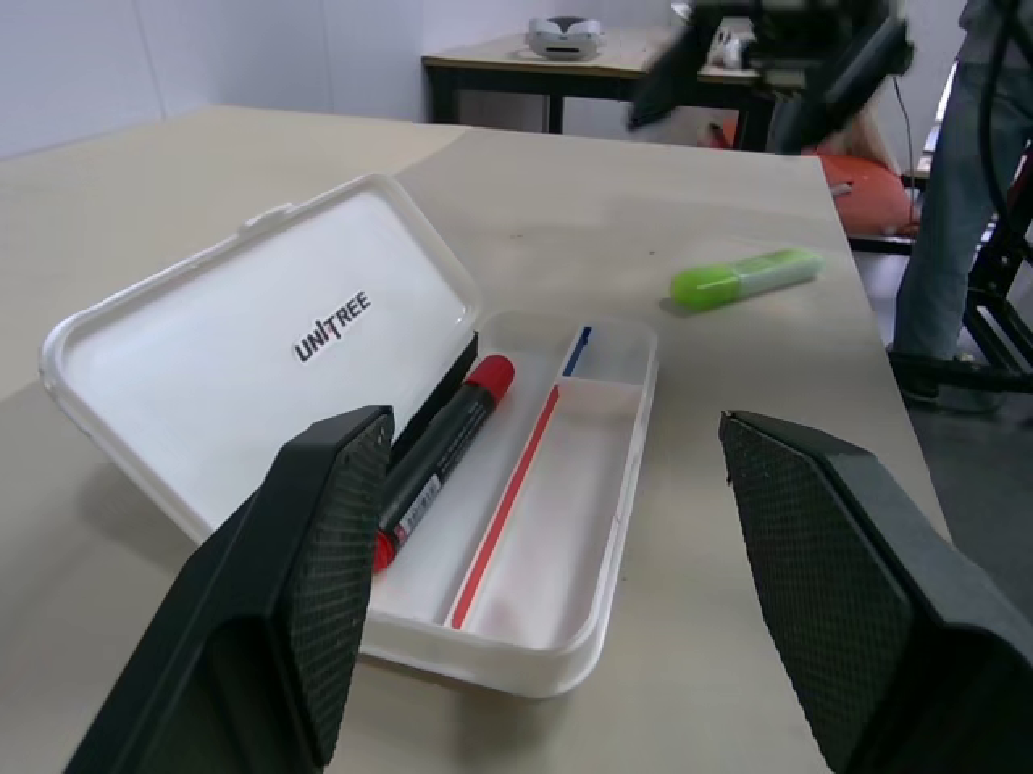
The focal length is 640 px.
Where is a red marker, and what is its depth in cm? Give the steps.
Position in the image: (414, 484)
Opposite edges: (414, 446), (451, 471)
Size in the image = √((451 - 414)² + (471 - 446)²) = 45 px
True size ≈ 1.6 cm
Distance = focal length × true size / size in the image = 640 × 1.6 / 45 = 22.8 cm
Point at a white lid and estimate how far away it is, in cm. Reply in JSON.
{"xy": [181, 371], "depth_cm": 17.7}
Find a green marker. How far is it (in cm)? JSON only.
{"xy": [701, 289], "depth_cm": 35.5}
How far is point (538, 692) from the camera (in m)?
0.160
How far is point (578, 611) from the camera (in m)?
0.187
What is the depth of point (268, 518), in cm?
6.8
